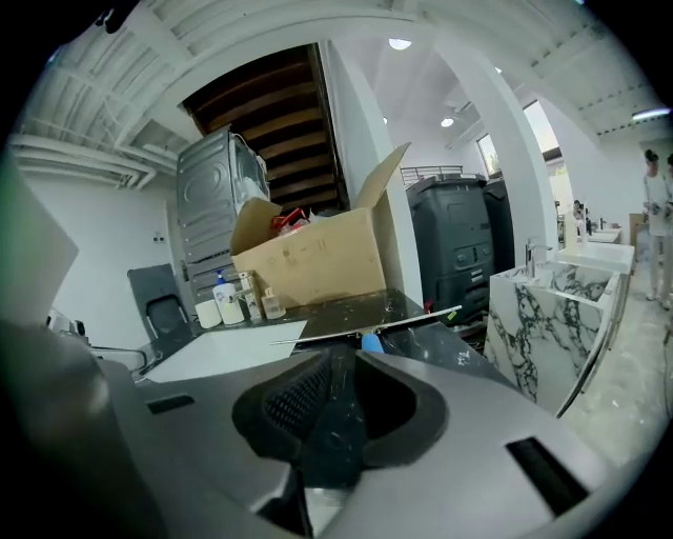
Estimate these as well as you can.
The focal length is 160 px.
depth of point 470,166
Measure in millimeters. I'd estimate 2678 mm.
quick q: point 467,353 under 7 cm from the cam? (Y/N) N
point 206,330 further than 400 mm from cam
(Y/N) Y
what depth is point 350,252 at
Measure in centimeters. Somewhere near 52.2 cm.
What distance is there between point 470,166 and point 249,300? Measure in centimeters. ~476.0 cm
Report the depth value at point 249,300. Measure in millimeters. 527 mm or so.
